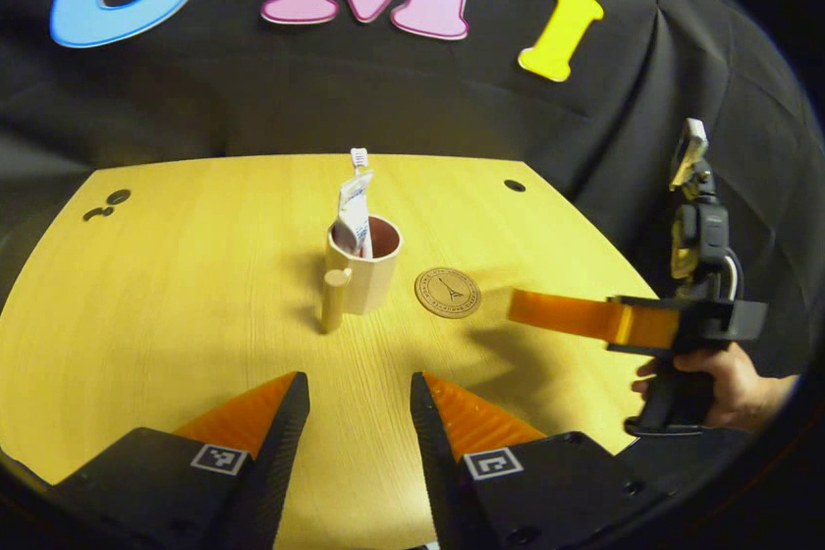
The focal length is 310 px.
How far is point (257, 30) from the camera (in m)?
0.371
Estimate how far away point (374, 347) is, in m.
0.319
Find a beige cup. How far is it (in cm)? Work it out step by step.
Position in the image: (369, 269)
Edge pixels: (326, 264), (395, 264)
Size in pixels = 395 - 326 = 69 px
Physical size ≈ 6.9 cm
Depth = focal length * physical size / size in pixels = 310 * 6.9 / 69 = 31.0 cm
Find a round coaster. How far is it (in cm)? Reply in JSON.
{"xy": [448, 292], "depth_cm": 39.1}
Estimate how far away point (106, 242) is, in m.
0.367
